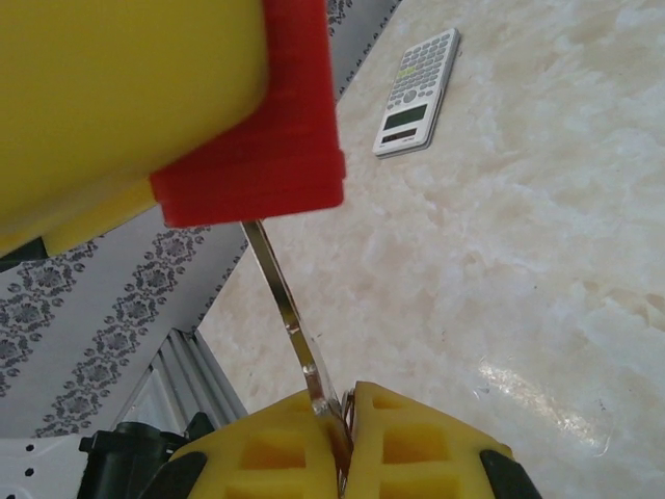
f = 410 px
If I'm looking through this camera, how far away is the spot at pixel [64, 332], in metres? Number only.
0.610
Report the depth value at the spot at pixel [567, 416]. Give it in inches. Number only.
9.9
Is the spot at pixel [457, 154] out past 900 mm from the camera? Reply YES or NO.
NO
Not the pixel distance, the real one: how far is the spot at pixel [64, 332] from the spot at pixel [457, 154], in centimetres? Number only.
60.7
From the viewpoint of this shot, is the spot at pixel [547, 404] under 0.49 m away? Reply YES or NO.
YES
